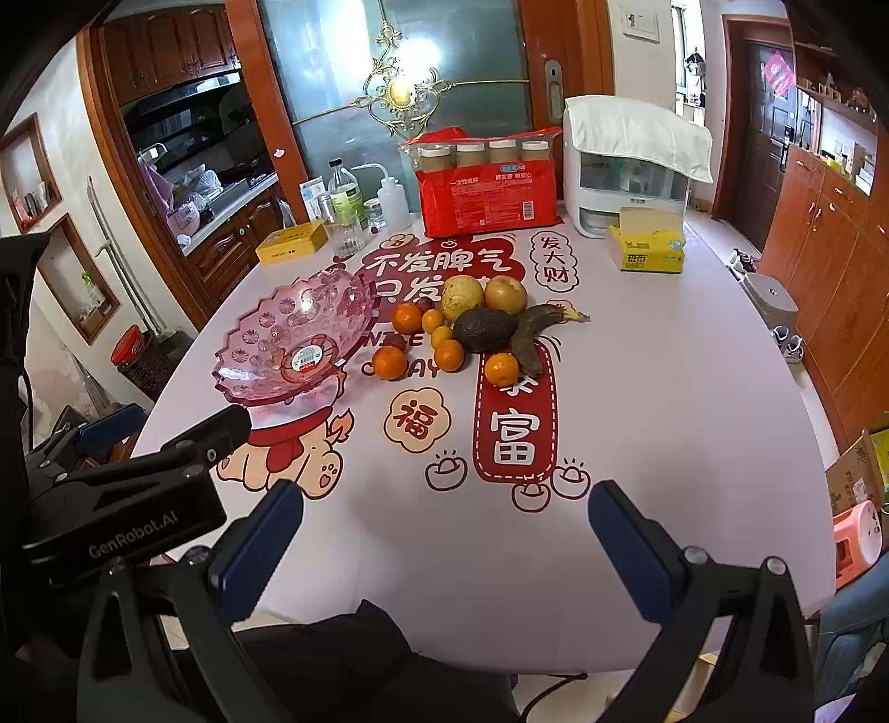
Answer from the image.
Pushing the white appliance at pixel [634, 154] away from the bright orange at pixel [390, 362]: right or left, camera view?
right
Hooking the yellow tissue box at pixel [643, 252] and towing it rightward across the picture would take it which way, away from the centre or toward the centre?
away from the centre
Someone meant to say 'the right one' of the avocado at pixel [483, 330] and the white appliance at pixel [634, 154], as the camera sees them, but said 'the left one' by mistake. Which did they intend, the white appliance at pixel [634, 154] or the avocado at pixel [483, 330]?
the white appliance
